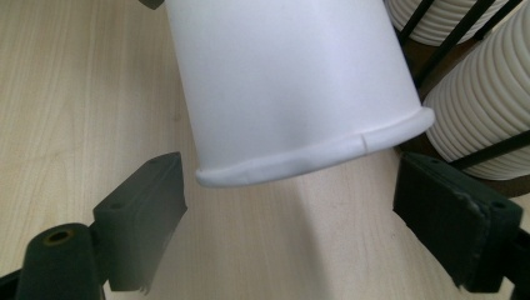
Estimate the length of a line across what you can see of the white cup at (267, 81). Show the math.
Actual size ≈ 6.2 cm
Endpoints: (186, 96), (403, 57)
Size in pixels = sqrt((403 - 186)^2 + (96 - 57)^2) = 220 px
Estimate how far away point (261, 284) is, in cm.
15.4
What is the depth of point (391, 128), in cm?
6.4
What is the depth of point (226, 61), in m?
0.070
